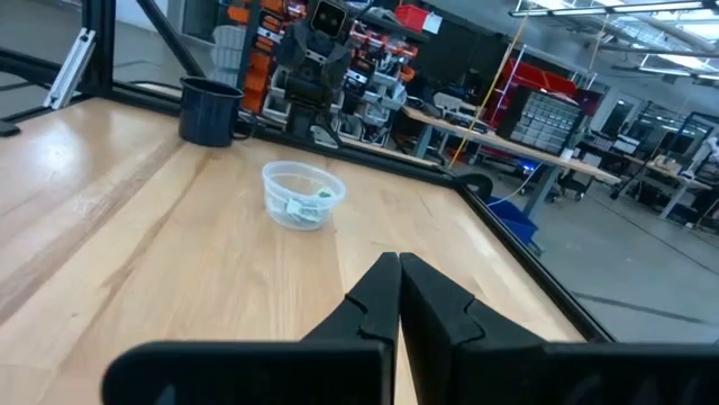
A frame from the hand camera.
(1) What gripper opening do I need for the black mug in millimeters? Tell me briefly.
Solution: I'd say 81 mm.
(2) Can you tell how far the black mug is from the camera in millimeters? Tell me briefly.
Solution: It's 562 mm away.
